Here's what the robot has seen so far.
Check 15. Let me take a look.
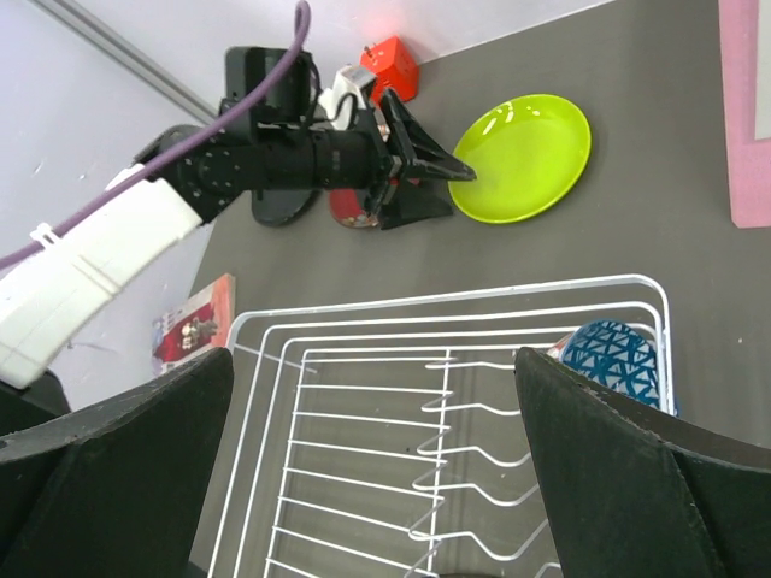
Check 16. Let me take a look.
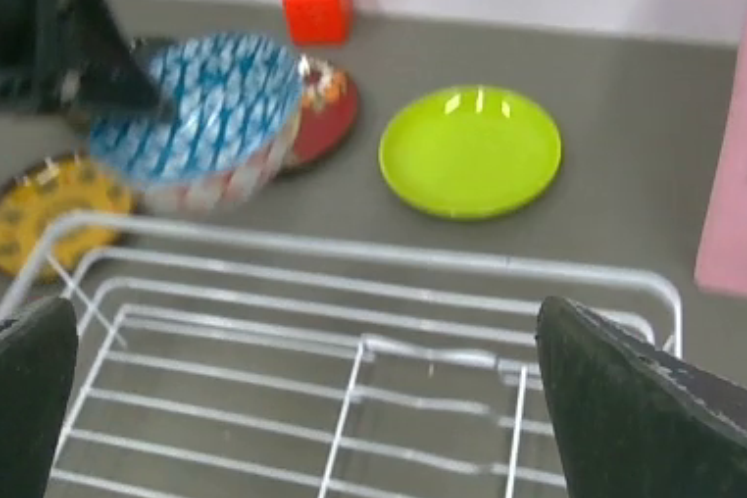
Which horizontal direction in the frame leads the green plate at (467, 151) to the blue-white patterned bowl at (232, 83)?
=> Left.
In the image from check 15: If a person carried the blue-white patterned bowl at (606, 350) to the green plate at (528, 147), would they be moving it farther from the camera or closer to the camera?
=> Farther.
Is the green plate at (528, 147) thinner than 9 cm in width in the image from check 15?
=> No.
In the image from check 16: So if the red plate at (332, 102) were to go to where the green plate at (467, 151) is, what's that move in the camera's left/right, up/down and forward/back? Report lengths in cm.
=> 11.6 cm right, then 5.1 cm down, then 6.9 cm back.
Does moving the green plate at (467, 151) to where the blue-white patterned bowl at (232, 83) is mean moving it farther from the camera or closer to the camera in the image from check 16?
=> Closer.
